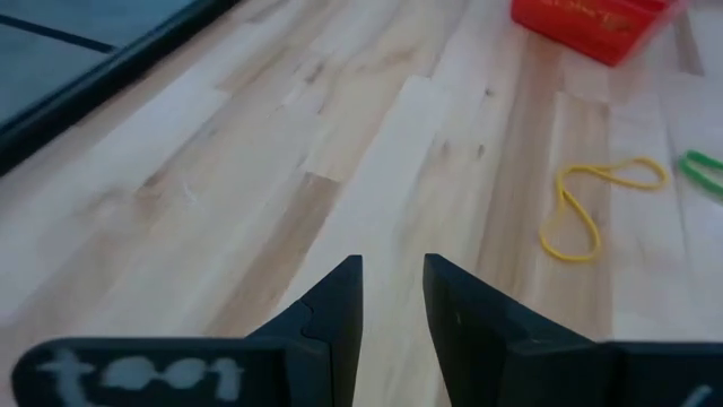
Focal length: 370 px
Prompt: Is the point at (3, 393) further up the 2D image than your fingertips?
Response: No.

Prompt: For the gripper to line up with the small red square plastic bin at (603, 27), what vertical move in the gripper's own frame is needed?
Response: Up 9.8 centimeters.

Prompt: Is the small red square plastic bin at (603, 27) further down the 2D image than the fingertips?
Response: No.

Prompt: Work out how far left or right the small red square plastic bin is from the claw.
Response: Right 21.3 centimeters.

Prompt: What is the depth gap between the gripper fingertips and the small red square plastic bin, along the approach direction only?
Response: 27.9 centimeters.

